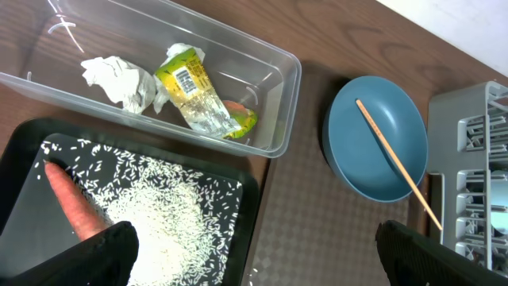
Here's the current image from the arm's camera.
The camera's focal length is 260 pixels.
Q: How far do I shift left or right to line up with the black tray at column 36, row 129?
A: Left 0.253 meters
Q: How far do I shift left or right to line up with the carrot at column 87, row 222?
A: Left 0.185 meters
Q: Looking down the gripper's axis, how far ahead of the tips is the black tray?
A: Roughly 0.198 meters
